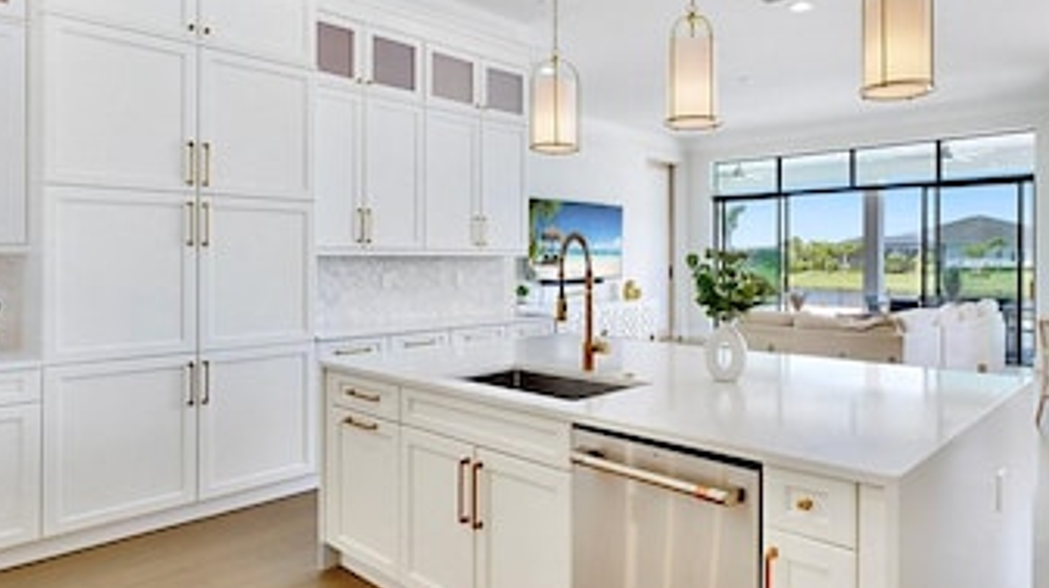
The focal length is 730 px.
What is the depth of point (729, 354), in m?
2.443
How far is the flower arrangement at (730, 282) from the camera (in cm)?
256.8
